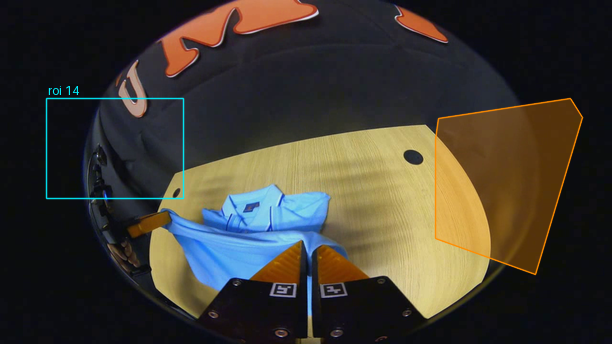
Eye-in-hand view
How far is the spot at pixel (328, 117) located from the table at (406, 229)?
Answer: roughly 33 centimeters
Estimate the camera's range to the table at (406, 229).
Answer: roughly 21 centimeters
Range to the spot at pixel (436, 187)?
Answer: roughly 24 centimeters
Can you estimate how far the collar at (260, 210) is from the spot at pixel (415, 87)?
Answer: roughly 49 centimeters
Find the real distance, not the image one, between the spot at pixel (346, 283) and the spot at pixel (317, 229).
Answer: roughly 19 centimeters
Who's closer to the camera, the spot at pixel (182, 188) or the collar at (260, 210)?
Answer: the collar at (260, 210)
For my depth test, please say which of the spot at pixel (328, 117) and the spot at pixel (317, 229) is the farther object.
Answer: the spot at pixel (328, 117)
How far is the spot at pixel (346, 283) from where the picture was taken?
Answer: roughly 6 centimeters
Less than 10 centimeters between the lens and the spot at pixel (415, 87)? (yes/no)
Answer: no
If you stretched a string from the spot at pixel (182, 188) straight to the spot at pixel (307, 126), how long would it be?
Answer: roughly 54 centimeters
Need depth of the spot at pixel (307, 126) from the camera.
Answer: roughly 39 centimeters
